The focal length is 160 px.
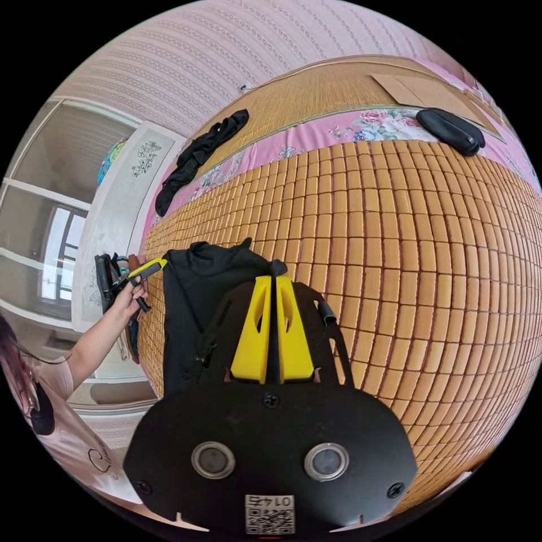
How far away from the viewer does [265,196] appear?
0.991 feet

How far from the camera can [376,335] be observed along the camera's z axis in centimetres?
15.8

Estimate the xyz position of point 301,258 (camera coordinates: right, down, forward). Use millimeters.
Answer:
(45, -26, 233)

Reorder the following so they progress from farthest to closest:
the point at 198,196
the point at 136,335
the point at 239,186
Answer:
1. the point at 136,335
2. the point at 198,196
3. the point at 239,186

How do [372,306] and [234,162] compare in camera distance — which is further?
[234,162]

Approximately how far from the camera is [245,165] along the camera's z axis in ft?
1.217

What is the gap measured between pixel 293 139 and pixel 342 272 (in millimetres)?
343

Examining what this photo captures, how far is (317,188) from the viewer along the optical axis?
0.776 ft

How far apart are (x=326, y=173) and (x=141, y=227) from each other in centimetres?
144.3

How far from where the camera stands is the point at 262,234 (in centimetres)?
28.6

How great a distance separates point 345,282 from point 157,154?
5.881 feet

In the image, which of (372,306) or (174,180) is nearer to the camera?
(372,306)

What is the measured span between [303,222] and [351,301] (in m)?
0.141

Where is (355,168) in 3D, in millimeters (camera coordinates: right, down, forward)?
(138, -176, 201)

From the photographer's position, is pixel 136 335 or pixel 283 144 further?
pixel 136 335

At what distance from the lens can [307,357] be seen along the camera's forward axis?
63mm

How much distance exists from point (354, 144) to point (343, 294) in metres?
0.273

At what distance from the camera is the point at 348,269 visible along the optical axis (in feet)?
0.630

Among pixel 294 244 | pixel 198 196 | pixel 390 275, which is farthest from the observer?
pixel 198 196

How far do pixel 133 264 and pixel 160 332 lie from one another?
1.538ft

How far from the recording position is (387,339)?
0.491 ft

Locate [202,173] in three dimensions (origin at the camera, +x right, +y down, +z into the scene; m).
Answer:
(-0.290, -0.436, 0.555)

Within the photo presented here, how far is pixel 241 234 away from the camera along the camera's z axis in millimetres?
316
